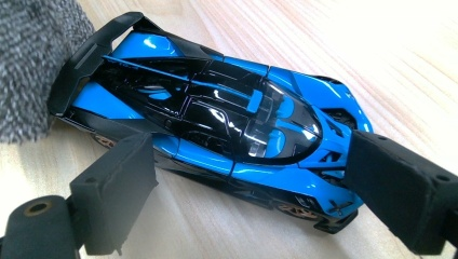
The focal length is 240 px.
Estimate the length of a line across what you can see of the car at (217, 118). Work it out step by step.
Actual span ≈ 6.3 cm
Edges: (194, 178), (240, 60)
Span in pixels = sqrt((240 - 194)^2 + (178 - 60)^2) = 127 px
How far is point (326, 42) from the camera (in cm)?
16.3
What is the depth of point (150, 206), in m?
0.109
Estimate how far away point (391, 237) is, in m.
0.104
